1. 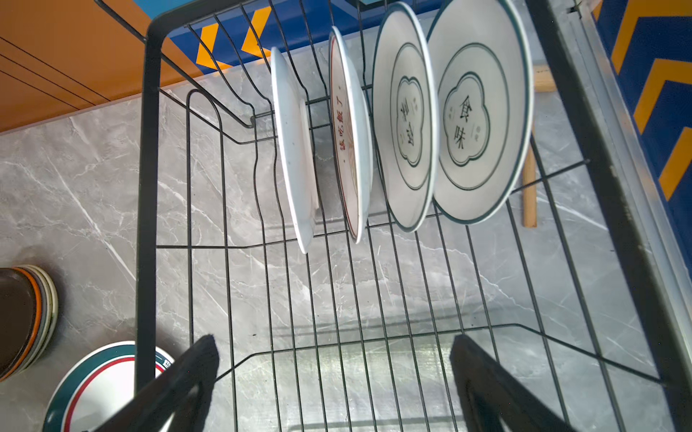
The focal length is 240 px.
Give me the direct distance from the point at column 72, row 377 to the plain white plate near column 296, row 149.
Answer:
431 mm
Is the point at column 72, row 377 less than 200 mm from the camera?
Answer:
nope
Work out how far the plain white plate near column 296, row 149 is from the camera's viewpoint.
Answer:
173 mm
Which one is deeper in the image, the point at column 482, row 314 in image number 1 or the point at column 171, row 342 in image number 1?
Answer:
the point at column 171, row 342 in image number 1
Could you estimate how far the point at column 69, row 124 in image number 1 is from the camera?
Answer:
442 mm
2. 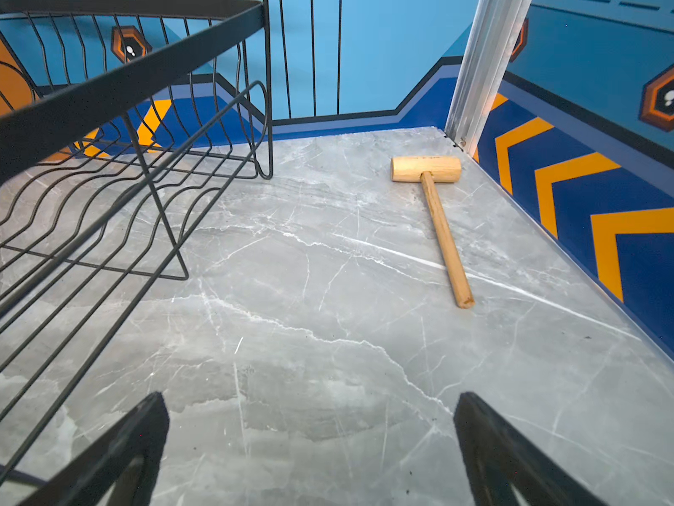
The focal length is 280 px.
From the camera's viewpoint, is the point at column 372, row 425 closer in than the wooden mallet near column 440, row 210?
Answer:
yep
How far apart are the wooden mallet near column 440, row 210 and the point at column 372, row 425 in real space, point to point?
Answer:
188 mm
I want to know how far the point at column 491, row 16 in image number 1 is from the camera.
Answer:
160 mm
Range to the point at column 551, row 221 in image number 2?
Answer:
352 mm
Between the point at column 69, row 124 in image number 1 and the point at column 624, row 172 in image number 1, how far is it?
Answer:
833 mm
